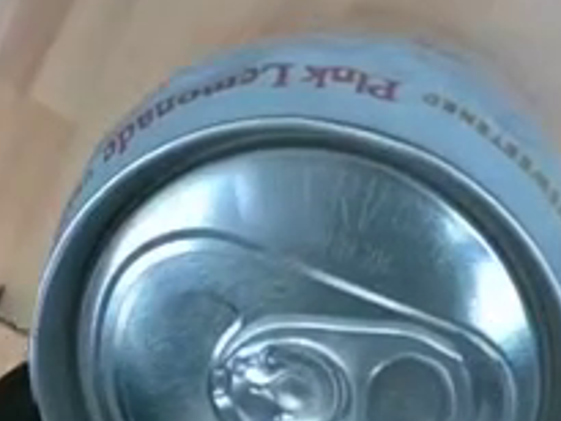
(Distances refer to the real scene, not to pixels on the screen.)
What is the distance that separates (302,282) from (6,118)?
0.628ft

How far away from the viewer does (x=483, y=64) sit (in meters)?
0.196

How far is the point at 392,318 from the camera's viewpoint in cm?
8.5

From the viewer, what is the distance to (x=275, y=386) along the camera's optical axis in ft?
0.286

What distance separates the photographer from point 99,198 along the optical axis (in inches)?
3.35

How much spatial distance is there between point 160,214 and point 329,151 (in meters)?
0.017

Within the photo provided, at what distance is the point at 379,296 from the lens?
8.4cm

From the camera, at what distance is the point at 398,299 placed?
0.084 meters

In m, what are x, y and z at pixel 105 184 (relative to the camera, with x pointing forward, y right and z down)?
(0.085, -0.017, -0.002)

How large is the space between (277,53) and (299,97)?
10 millimetres

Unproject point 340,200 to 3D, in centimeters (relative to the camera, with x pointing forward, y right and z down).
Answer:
(8.3, 0.6, -0.1)

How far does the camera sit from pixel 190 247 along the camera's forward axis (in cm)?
8.6

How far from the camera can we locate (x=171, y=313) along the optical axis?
0.286 ft

